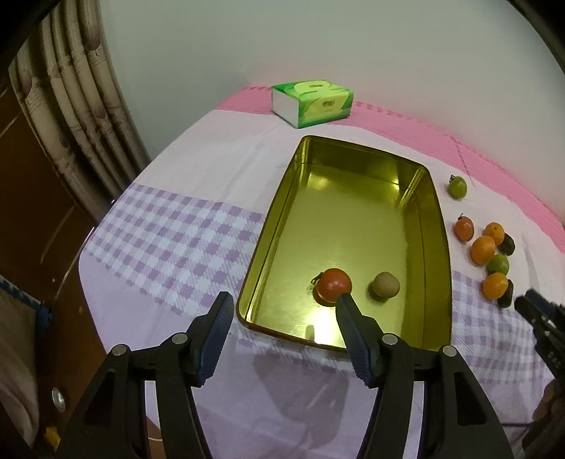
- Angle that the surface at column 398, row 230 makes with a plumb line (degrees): 90
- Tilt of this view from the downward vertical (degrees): 34
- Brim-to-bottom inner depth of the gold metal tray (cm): 4
